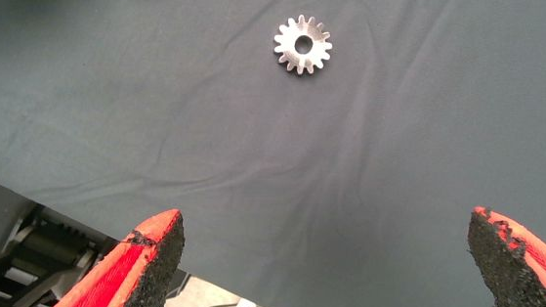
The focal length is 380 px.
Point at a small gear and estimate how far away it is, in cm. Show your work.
Position in the image: (307, 32)
Endpoints: (278, 60), (323, 31)
Span in the image = √((323 − 278)² + (60 − 31)²) = 54 px
Actual span ≈ 4.7 cm
Distance from the camera = focal length × actual span / span in the image = 380 × 4.7 / 54 = 33.1 cm
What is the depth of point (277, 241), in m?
0.373
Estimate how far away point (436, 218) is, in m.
0.390
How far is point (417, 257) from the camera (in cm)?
39.2
